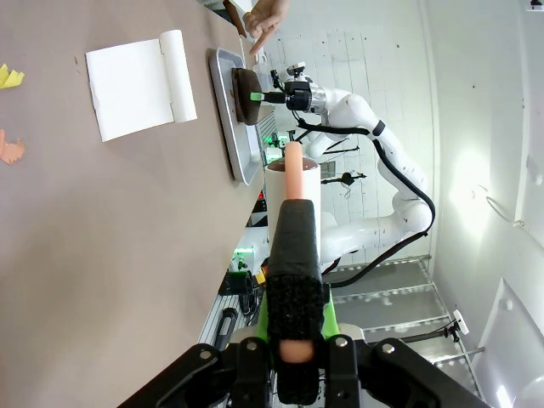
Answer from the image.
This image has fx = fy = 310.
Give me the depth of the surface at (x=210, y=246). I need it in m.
0.574 m
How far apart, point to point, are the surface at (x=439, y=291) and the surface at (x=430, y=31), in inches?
131.5 in
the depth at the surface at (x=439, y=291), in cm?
366.5 cm
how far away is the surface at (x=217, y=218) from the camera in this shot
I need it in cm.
62.9 cm
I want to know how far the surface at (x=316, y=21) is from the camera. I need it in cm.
318.4 cm
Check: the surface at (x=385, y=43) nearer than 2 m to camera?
No
